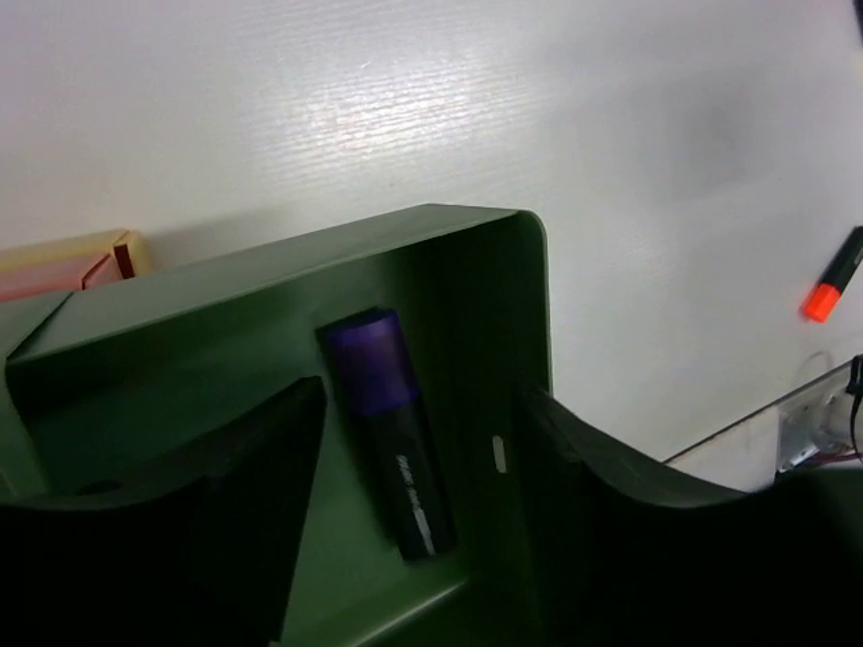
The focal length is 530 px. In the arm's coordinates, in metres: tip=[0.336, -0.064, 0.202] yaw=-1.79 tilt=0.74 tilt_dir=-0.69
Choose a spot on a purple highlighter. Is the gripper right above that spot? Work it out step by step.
Purple highlighter: pixel (364, 344)
Where the gripper would land: (376, 356)
Offset right in the image: about -0.003 m
Offset up in the image: about 0.004 m
Image right, in the arm's axes = (cos(yaw), sin(yaw)) = (cos(-1.79), sin(-1.79)) = (-0.217, -0.976)
Image up, in the arm's axes = (-sin(yaw), cos(yaw)) = (0.976, -0.217)
Move = offset right * image right + offset up * image up = -0.003 * (-0.217, -0.976) + 0.004 * (0.976, -0.217) = (0.005, 0.002) m
Goal = tip + move = (0.336, -0.064) + (0.005, 0.002) = (0.341, -0.062) m
Distance to move = sqrt(0.005^2 + 0.002^2) = 0.005 m
Lined up (within 0.02 m)? 0.005 < 0.02, so yes
